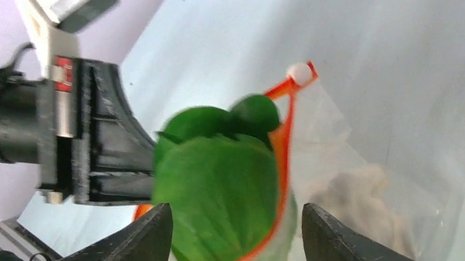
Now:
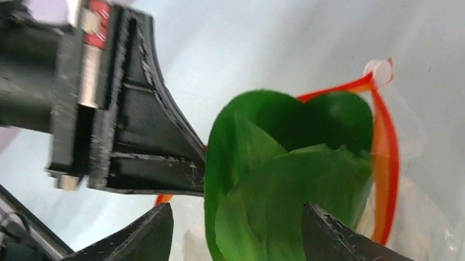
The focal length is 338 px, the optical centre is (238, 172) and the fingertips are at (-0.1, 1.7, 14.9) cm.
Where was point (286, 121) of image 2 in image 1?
[218, 130]
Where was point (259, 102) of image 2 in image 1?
[187, 118]
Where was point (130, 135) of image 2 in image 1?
[104, 157]
